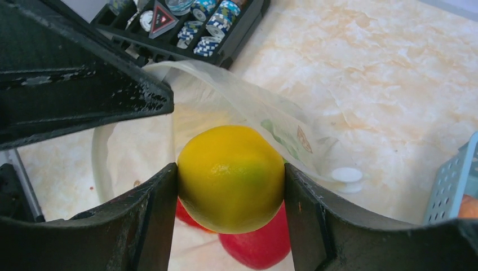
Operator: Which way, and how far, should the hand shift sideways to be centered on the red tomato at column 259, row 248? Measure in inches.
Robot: Right: 0.9 inches.
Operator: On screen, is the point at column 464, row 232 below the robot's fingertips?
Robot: Yes.
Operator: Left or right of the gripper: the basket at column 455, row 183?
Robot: Right.
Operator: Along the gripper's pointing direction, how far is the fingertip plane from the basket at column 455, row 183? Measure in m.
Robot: 0.032 metres.
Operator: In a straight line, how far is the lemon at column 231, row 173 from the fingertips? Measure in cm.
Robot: 3.1 centimetres.
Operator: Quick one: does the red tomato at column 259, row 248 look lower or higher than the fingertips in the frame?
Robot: Lower.
